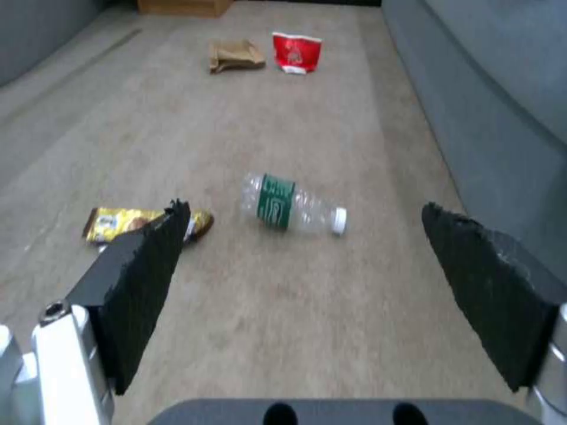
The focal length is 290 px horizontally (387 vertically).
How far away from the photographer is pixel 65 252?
0.464 m

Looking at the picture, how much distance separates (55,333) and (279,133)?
67.0 cm

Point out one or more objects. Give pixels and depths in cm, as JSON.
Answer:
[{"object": "wrapper", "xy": [118, 221], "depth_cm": 48.9}, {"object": "paper bag", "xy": [235, 56], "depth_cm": 93.7}, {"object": "bottle", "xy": [290, 203], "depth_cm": 46.2}]

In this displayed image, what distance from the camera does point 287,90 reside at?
86.9 cm

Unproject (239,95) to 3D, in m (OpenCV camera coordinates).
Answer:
(-0.130, -0.261, 0.843)

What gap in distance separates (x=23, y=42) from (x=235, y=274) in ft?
3.362

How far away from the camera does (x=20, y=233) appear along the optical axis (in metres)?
0.490

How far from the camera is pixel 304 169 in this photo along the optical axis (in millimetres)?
616

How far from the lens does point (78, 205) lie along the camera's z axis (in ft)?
1.765

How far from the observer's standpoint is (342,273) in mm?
444

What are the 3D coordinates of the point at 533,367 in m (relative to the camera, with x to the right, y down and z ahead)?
(0.067, 0.031, 0.077)

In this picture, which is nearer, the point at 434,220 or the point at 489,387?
the point at 434,220

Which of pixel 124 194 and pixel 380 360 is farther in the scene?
pixel 124 194

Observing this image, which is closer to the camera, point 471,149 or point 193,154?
point 471,149

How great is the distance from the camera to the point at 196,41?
1166 millimetres

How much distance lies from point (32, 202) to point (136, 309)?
63.1 cm

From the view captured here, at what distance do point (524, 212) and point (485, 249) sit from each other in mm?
383

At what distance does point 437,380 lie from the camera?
34.5 cm
